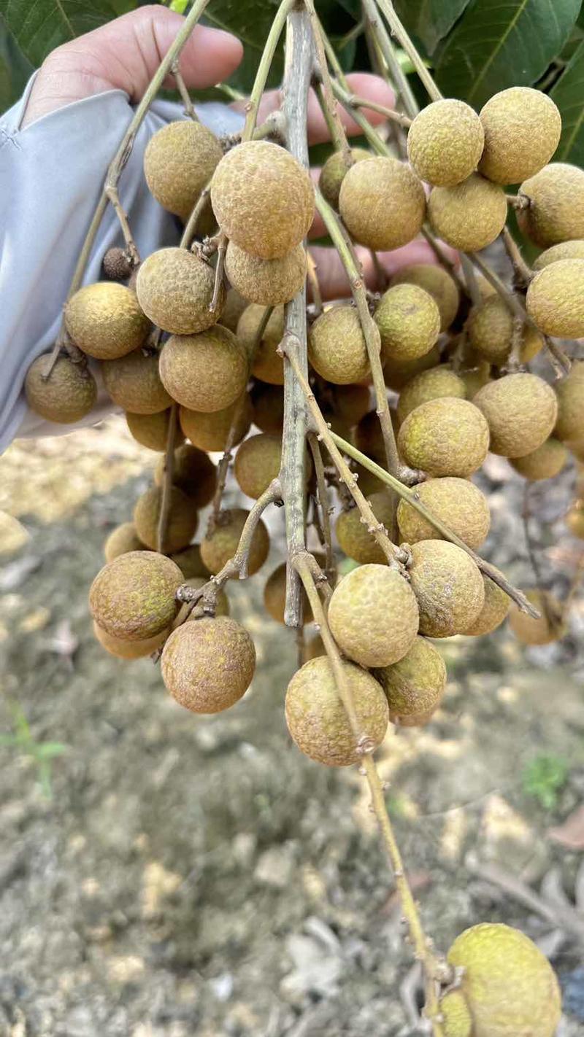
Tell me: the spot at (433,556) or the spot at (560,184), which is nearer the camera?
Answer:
the spot at (433,556)
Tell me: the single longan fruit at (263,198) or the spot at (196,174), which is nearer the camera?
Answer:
the single longan fruit at (263,198)
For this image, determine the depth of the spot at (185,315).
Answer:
approximately 0.284m
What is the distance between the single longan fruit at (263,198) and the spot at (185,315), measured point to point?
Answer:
approximately 0.043m
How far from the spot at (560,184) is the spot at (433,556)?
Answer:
approximately 0.123m
